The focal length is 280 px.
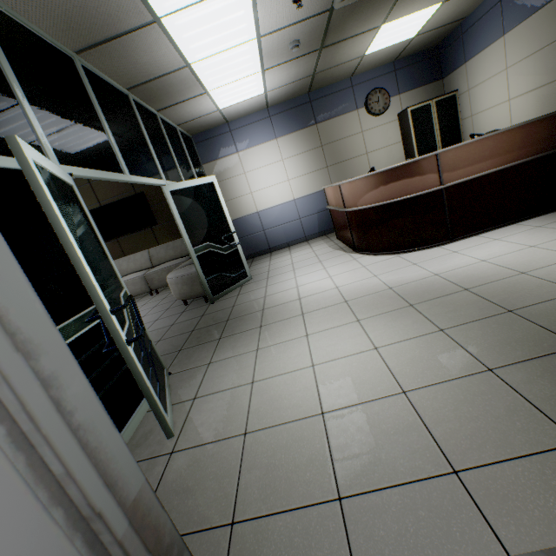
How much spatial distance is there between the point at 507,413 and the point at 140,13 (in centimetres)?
419

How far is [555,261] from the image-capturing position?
98.2 inches

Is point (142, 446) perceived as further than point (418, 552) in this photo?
Yes

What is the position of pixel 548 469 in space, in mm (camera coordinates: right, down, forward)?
(1049, 742, 1077)

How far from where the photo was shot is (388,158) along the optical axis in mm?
6844

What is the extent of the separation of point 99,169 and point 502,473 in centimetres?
361

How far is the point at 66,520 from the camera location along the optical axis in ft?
1.93

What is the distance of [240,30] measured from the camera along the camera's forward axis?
11.1ft

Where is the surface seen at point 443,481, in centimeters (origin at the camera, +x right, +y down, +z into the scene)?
(69, 84, 115)

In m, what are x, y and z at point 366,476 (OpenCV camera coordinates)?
(0.40, 0.91, 1.27)

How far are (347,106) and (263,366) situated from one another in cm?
657

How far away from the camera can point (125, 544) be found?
67 cm

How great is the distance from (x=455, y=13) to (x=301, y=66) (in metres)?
2.85

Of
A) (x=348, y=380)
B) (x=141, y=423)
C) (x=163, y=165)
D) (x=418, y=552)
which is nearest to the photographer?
(x=418, y=552)

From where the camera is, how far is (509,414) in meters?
1.33

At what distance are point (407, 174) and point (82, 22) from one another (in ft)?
12.3

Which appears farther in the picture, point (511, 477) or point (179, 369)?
point (179, 369)

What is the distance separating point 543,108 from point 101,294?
651 cm

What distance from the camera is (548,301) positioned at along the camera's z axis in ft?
6.60

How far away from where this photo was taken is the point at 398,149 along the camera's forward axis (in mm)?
6789

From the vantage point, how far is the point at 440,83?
6.40m

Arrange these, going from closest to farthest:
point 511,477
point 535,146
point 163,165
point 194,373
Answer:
1. point 511,477
2. point 194,373
3. point 535,146
4. point 163,165

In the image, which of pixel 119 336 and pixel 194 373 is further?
pixel 194 373
